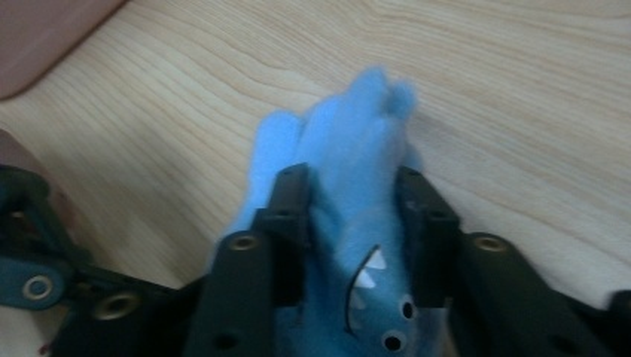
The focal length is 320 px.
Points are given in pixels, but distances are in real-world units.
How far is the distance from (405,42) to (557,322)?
0.12m

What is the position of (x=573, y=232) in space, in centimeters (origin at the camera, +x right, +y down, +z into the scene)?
(7.8, 1.7, 9.7)

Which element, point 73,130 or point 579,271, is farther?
point 73,130

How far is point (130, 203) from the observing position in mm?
140

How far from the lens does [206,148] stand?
0.470 ft

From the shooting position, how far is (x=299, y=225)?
0.232 feet

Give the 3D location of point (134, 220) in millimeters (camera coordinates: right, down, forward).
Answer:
(-76, 18, 136)

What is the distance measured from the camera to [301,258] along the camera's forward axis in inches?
2.74

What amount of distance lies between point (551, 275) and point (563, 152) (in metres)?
0.04

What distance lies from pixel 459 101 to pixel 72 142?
18.5cm

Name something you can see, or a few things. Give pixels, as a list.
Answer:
- glove [357,127]

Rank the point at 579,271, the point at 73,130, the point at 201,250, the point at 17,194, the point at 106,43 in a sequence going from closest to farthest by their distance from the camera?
the point at 17,194, the point at 579,271, the point at 201,250, the point at 73,130, the point at 106,43

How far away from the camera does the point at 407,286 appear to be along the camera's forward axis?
73 millimetres

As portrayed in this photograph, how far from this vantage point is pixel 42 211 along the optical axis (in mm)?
65

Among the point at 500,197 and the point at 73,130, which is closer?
the point at 500,197

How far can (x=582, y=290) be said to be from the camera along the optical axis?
0.298 ft

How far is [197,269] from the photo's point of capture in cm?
12.0

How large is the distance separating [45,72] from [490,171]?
0.802 feet
